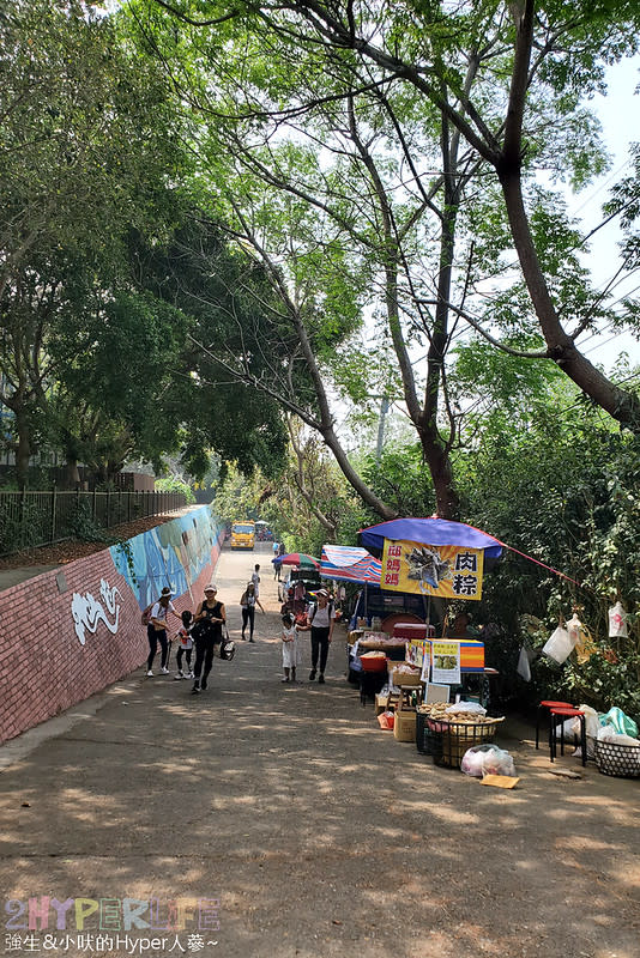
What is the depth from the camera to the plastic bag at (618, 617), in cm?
781.6
